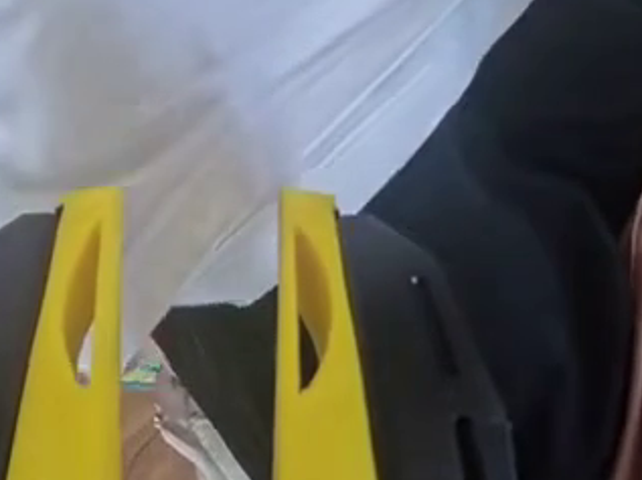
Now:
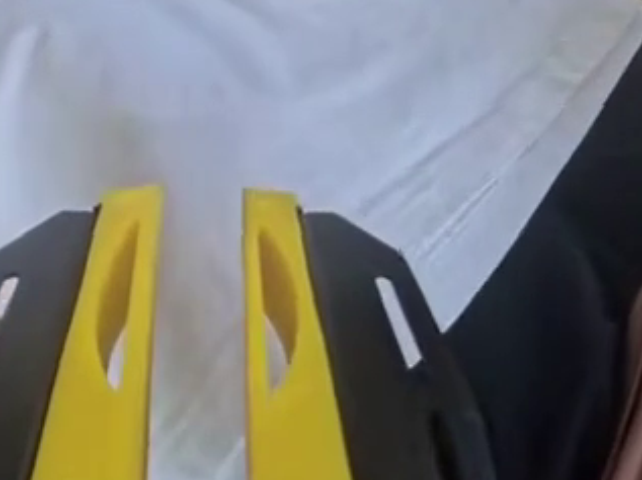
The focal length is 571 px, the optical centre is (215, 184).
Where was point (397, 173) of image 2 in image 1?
[375, 143]
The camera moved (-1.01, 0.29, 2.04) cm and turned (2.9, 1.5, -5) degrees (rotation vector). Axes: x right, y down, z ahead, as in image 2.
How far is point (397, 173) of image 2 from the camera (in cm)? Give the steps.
Same point in image 1: (375, 143)
Lens distortion: small
Without the rotation = (375, 143) rotated by (-2.9, -1.5, 5) degrees = (360, 185)
Disparity in x = 360 - 397 = -37 px
Pixels from centre = 360 - 215 = 145 px
Depth = (focal length × move right - pixels from centre × move ahead) / disparity = (571 × (-1.01) - 145 × 2.04) / (-37) = (-576.71 - 295.8) / (-37) = -872.51 / (-37) = 23.6 cm
